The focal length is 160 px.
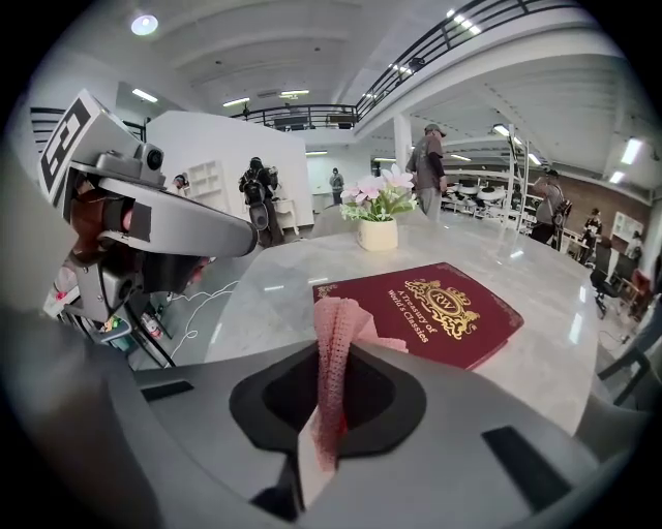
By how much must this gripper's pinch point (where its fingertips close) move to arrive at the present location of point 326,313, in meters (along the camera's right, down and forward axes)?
(0.002, -0.021, -0.011)

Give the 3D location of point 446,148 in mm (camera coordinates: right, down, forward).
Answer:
(1890, -1942, 1926)

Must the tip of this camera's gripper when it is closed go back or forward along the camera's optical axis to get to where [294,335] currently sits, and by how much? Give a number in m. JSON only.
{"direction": "forward", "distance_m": 0.081}

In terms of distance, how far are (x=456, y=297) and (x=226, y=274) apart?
2546 mm

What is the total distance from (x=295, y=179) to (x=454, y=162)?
512.3cm

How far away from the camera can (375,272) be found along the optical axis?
309 millimetres

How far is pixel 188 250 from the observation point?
0.070 m

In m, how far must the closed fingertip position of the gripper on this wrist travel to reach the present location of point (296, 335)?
0.100

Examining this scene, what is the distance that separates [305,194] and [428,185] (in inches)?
105.35

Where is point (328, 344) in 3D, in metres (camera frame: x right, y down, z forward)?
(-0.003, 0.048, 0.086)

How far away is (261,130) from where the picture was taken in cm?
260.0

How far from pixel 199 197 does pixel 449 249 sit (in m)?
4.351

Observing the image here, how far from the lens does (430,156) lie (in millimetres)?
1261

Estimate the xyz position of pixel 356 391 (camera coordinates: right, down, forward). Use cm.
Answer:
(1.2, 7.1, 7.2)

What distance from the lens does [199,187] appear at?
262.9 cm

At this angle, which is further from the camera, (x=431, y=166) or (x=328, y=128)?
(x=328, y=128)

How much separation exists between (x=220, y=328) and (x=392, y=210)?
1.381ft

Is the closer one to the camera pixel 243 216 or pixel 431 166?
pixel 431 166

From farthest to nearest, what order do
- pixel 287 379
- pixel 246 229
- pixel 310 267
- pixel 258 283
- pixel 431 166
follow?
pixel 431 166 → pixel 310 267 → pixel 258 283 → pixel 246 229 → pixel 287 379

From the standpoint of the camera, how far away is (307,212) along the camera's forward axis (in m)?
3.553

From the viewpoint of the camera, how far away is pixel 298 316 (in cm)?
21.8

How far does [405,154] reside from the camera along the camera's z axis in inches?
99.63

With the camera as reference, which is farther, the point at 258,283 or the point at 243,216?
the point at 243,216

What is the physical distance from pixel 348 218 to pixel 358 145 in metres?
5.447

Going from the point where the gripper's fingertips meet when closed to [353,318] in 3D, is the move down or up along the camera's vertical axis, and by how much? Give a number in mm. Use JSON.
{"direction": "up", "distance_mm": 19}

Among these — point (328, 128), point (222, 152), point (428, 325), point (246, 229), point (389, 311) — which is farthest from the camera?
point (328, 128)

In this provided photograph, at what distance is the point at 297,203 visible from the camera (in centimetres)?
341.4
